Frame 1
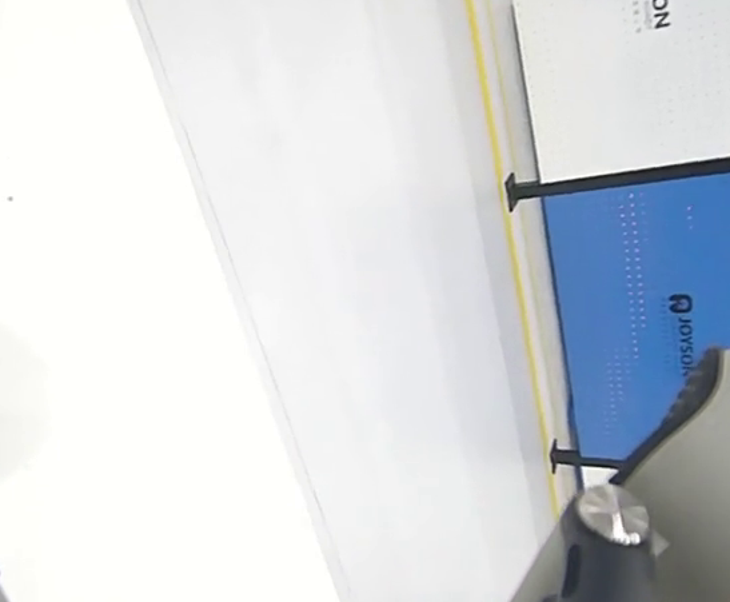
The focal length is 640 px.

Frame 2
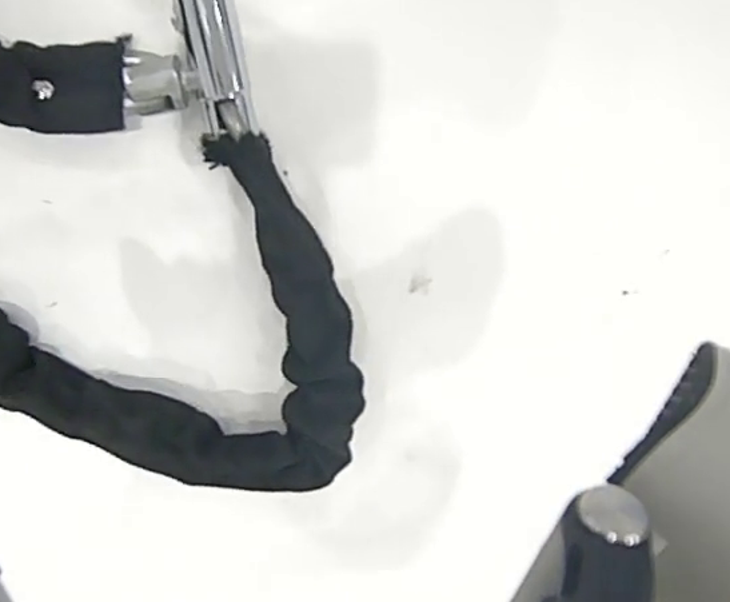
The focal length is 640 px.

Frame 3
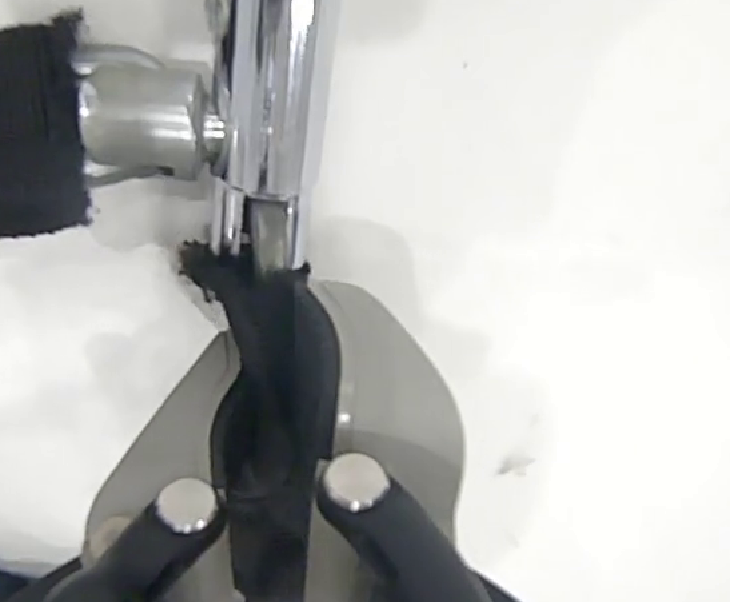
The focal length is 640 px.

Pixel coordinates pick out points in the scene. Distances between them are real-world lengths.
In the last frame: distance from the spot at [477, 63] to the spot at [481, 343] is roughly 6 centimeters
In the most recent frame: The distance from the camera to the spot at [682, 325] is 15 centimeters.
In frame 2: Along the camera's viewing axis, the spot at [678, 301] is 26 centimeters out.
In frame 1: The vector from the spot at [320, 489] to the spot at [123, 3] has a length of 138 centimeters.
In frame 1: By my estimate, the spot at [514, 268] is 282 centimeters from the camera.
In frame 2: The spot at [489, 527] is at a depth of 28 centimeters.
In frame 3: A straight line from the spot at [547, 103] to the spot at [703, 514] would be 13 centimeters long.
